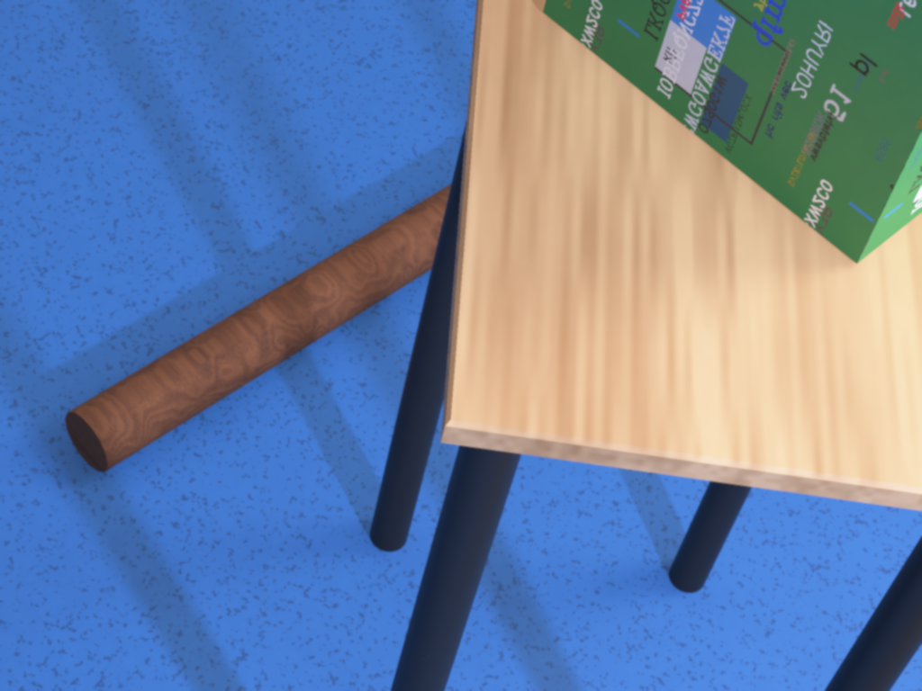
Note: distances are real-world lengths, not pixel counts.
straight-line distance the spot at pixel (910, 408) to the spot at pixel (484, 531):
3.9 inches
3D dist the spot at pixel (875, 420) to the spot at pixel (285, 302):
14.4 inches
nearer to lens (the spot at pixel (484, 531) / the spot at pixel (285, 302)):
The spot at pixel (484, 531)
depth of the spot at pixel (910, 408):
17.5 inches
estimated depth of the spot at pixel (875, 420):
17.3 inches
camera depth of the spot at pixel (473, 301):
17.4 inches
